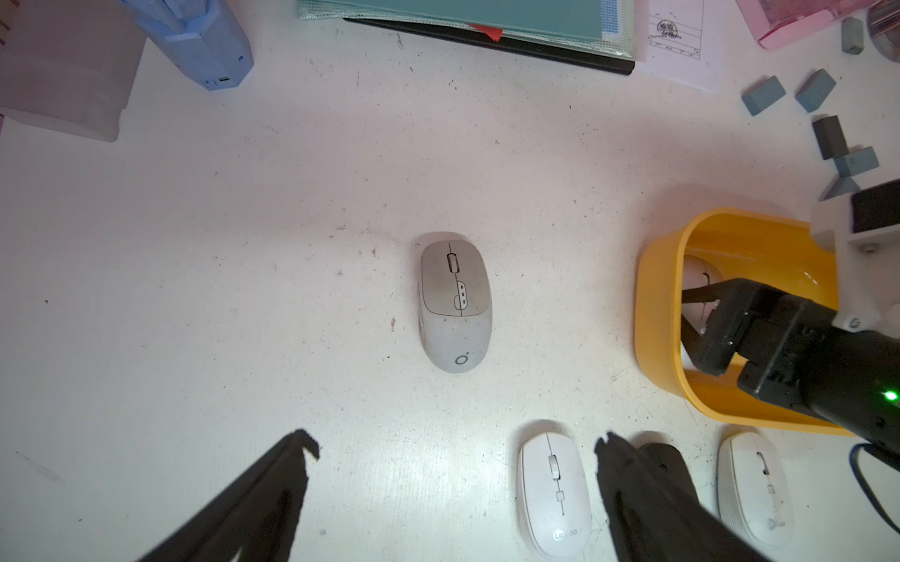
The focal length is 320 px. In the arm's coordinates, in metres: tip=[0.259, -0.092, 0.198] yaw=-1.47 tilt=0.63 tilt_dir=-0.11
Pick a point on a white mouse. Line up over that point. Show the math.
White mouse: at (454, 287)
Where the gripper would land: (418, 369)
Error right in the image ≈ 0.028 m
Error up in the image ≈ 0.065 m
Image right, in the arm's axes = (cos(yaw), sin(yaw)) = (cos(-1.47), sin(-1.47)) = (0.101, -0.995)
Image up, in the arm's axes = (-sin(yaw), cos(yaw)) = (0.995, 0.101)
Move = error right × image right + error up × image up = 0.028 × (0.101, -0.995) + 0.065 × (0.995, 0.101) = (0.068, -0.021) m
New position = tip + move = (0.259, -0.092) + (0.068, -0.021) = (0.327, -0.113) m
Distance to move = √(0.068² + (-0.021)²) = 0.071 m
Lined up to begin with (within 0.02 m)? 0.071 ≥ 0.02, so no
